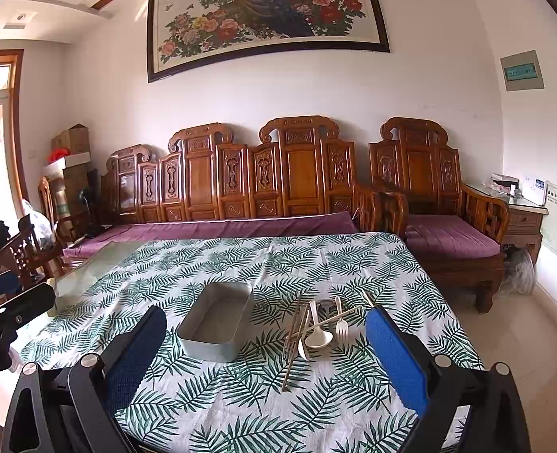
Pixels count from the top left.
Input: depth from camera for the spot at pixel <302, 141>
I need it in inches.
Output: I'd say 60.4 in.
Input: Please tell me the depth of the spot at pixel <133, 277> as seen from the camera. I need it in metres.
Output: That's 0.733 m.
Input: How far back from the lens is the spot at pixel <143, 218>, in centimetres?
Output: Close to 176.4 cm.
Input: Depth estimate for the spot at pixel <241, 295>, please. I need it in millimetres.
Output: It's 591 mm away.
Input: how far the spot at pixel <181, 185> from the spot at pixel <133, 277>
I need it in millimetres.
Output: ~1088 mm
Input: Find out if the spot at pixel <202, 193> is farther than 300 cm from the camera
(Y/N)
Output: N
